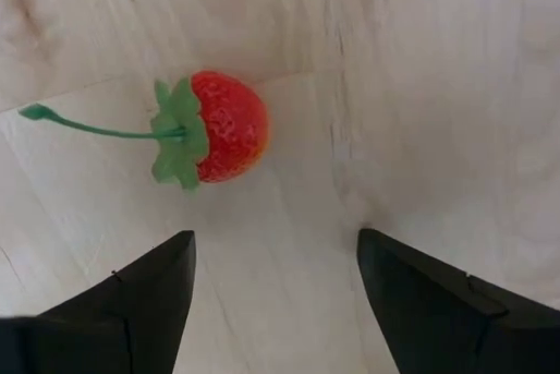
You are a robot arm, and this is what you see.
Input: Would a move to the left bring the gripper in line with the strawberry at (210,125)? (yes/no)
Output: yes
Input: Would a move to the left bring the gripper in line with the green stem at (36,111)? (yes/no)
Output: yes
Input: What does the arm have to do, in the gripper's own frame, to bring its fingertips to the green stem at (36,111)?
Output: left by 7.1 cm, then up by 3.9 cm, then forward by 0.7 cm
